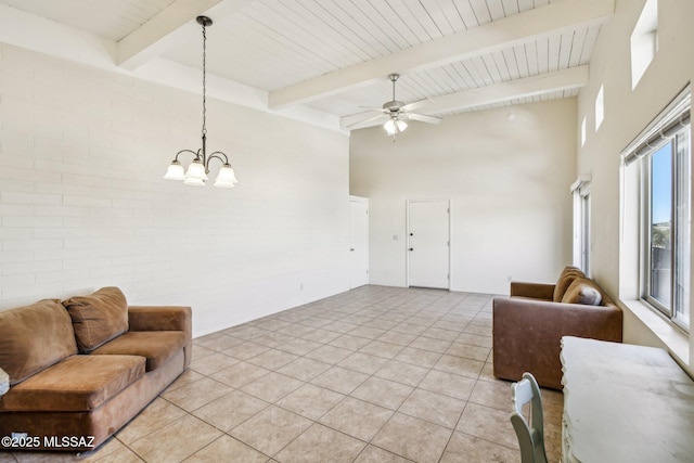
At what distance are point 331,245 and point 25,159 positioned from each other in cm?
447

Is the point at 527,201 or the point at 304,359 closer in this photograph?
the point at 304,359

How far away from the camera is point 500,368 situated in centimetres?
299

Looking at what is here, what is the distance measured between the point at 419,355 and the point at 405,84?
3.78 metres

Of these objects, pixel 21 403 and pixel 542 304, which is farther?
pixel 542 304

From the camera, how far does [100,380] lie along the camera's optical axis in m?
2.13

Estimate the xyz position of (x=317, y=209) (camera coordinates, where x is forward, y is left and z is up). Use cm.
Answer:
(610, 56, 40)

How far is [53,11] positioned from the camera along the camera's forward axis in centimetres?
295

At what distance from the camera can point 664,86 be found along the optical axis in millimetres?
1797

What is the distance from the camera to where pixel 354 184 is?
8.02 metres

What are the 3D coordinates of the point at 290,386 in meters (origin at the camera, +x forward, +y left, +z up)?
(2.93, 0.51, -1.38)

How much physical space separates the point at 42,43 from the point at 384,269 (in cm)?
650

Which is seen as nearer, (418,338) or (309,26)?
(309,26)

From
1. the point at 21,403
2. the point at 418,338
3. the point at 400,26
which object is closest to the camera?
the point at 21,403

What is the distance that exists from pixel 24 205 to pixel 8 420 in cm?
178

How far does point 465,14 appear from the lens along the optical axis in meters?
3.22

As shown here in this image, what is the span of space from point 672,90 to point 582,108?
4.11 m

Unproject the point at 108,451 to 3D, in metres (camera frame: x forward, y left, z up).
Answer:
(2.10, 1.52, -1.41)

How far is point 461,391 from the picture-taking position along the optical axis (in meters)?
2.80

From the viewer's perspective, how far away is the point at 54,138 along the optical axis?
10.00 feet

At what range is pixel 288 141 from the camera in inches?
217

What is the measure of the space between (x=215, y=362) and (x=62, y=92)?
3016 mm

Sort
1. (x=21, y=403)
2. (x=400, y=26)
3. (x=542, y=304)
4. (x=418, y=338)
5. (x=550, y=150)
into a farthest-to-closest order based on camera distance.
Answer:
1. (x=550, y=150)
2. (x=418, y=338)
3. (x=400, y=26)
4. (x=542, y=304)
5. (x=21, y=403)
